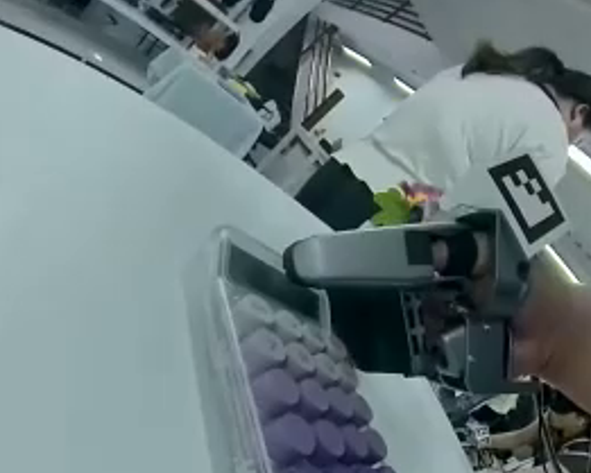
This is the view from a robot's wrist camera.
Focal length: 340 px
Q: Can you see whether the spot at (272, 139) or the spot at (304, 259) is farther from the camera?
A: the spot at (272, 139)
Q: Can you see whether the spot at (195, 116) or the spot at (494, 220) is farther from the camera?
A: the spot at (195, 116)
Q: Can you see whether the spot at (345, 245) or the spot at (170, 218) is farther from the camera?
A: the spot at (170, 218)
Q: Please compute the straight-line distance between the spot at (345, 245) and the spot at (494, 220).
A: 8.8cm
Q: Distance of the spot at (544, 363) from the lens?
A: 20.2cm
Q: What is the direct line distance between the spot at (544, 363) and the spot at (170, 218)?
A: 27.2cm
